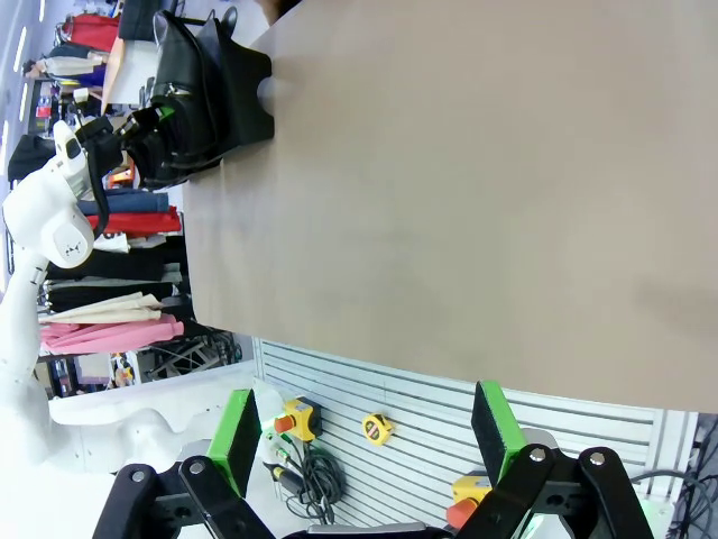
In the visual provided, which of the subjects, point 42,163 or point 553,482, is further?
point 42,163

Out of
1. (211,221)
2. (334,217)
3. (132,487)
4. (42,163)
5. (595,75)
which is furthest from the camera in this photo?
(42,163)

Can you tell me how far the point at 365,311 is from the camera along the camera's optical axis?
55.1 cm

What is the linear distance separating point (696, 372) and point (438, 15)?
0.456 metres

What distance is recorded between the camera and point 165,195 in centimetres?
183.3

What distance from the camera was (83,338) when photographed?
154.5 centimetres

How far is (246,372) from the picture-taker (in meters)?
2.247

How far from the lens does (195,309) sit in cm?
106.5

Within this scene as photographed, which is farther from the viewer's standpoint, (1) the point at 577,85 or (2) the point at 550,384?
(2) the point at 550,384

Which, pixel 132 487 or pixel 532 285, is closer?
pixel 132 487

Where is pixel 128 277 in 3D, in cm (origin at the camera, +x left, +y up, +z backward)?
(109.4, 0.1, -169.9)

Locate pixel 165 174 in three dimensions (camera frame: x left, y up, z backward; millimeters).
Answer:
(422, 223, -789)

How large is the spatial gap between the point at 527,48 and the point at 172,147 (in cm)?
62.9

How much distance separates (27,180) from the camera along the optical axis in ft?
1.531

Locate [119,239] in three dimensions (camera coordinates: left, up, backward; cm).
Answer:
(109.7, 17.4, -161.7)

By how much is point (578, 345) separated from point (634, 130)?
0.657ft

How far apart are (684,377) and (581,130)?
0.775 ft

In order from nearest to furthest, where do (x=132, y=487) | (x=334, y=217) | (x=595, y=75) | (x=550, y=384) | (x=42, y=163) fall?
(x=132, y=487) < (x=595, y=75) < (x=550, y=384) < (x=334, y=217) < (x=42, y=163)

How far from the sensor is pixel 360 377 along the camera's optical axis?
793 mm

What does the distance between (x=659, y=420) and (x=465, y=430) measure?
313 millimetres

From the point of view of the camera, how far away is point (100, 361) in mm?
3250

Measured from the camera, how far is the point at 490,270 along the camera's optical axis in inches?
15.87

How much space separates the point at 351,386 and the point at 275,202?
39.8 centimetres
